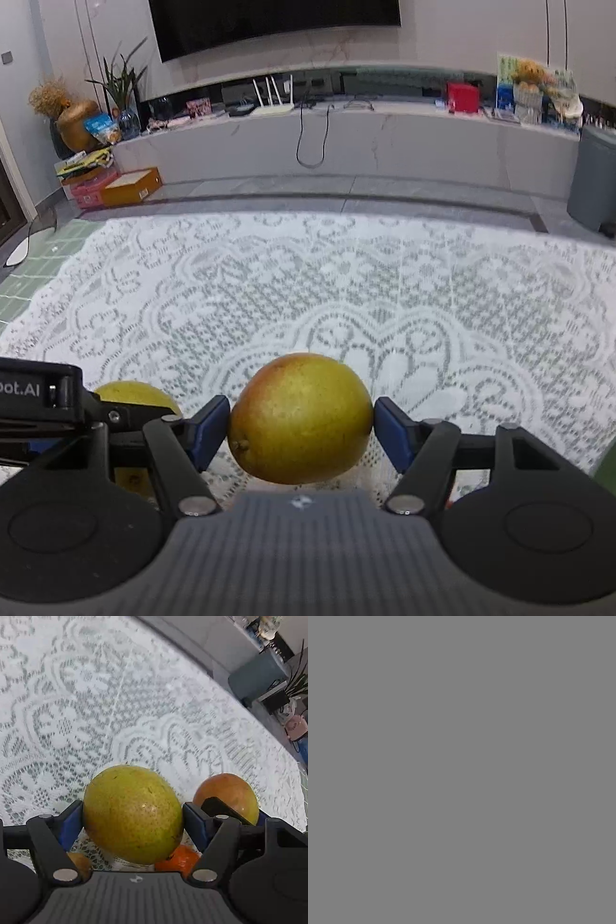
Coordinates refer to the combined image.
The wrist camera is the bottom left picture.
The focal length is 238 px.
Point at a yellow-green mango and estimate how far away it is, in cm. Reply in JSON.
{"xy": [133, 814], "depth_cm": 12.0}
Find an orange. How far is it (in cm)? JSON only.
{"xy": [178, 859], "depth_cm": 19.1}
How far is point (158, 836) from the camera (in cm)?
12.0
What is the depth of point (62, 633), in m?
0.27
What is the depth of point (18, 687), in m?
0.20
